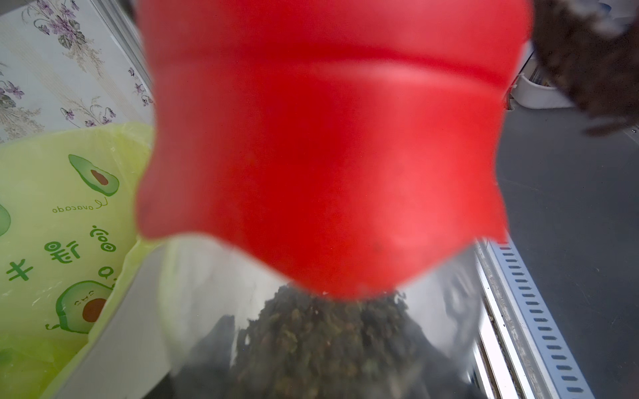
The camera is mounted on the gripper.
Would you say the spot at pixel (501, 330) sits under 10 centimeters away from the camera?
no
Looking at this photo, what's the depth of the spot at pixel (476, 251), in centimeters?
approx. 41.1 centimeters
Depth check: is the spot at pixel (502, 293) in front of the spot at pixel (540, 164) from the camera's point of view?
yes
